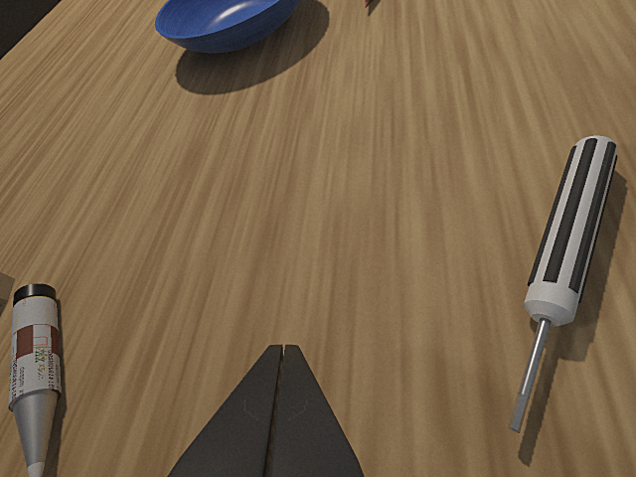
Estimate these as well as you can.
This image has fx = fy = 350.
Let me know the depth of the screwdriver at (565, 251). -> 112 mm
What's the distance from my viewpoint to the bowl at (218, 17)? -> 314 mm
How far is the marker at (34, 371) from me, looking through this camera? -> 143 mm
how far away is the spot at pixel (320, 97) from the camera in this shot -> 216 mm
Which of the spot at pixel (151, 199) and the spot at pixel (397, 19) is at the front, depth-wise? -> The spot at pixel (151, 199)
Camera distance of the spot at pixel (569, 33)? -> 187 mm
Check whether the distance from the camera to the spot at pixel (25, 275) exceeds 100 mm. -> Yes
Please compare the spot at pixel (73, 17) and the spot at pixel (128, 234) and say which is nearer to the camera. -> The spot at pixel (128, 234)
